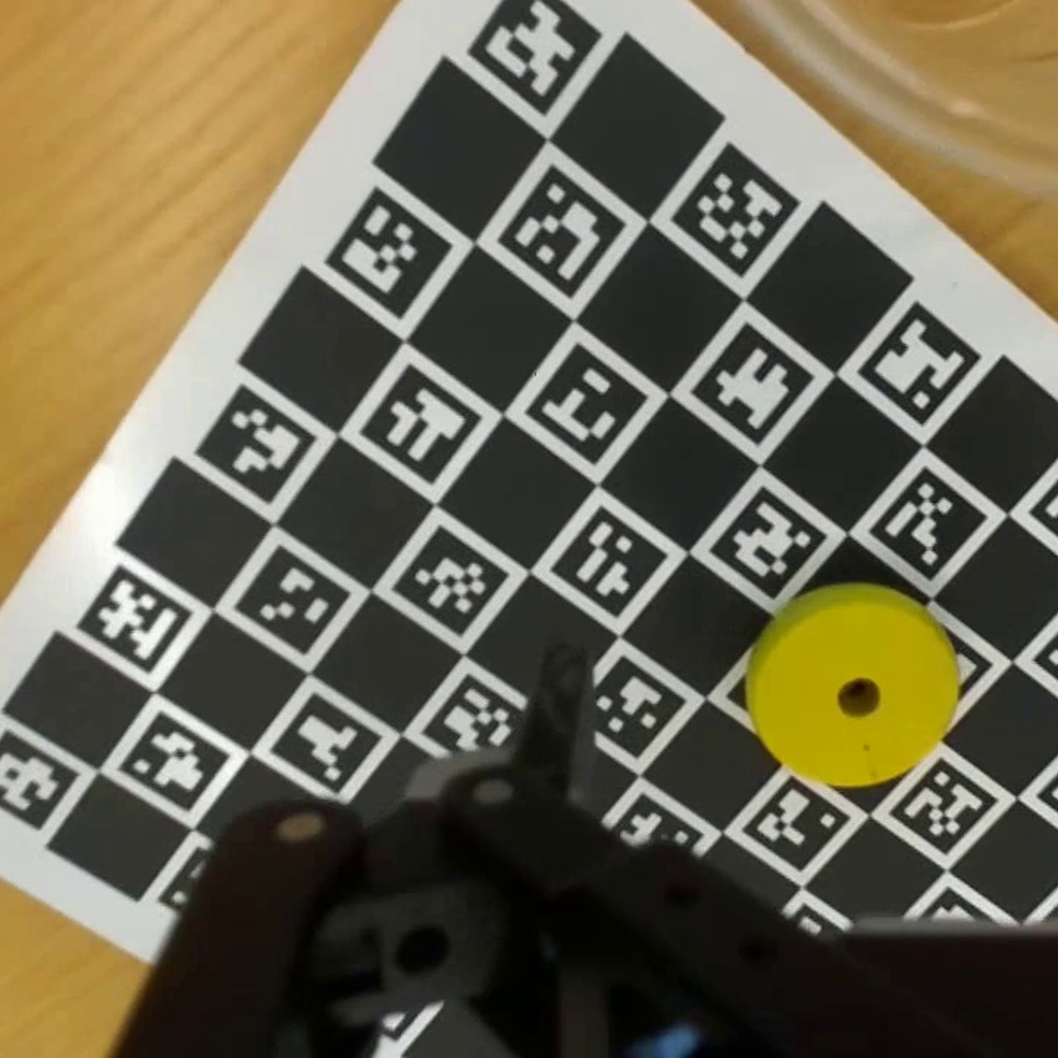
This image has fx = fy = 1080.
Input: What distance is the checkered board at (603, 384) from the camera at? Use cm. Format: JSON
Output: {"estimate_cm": 18.1}
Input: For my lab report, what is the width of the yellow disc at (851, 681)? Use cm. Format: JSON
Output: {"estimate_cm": 3.7}
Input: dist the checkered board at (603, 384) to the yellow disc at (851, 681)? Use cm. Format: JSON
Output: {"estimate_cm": 6.8}
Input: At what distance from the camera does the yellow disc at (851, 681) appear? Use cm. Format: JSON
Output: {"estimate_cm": 19.1}
